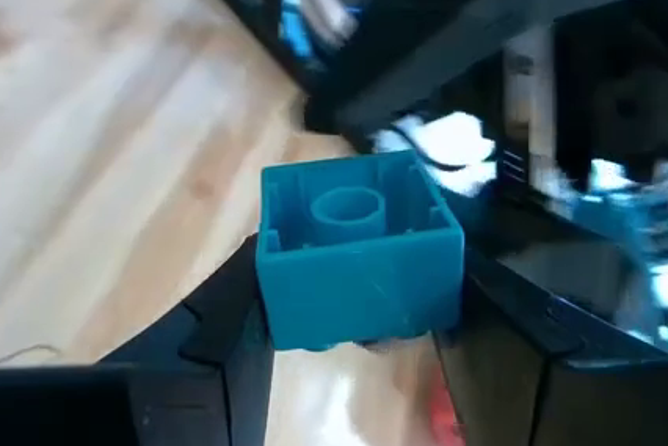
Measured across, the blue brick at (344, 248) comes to 1.3 inches.
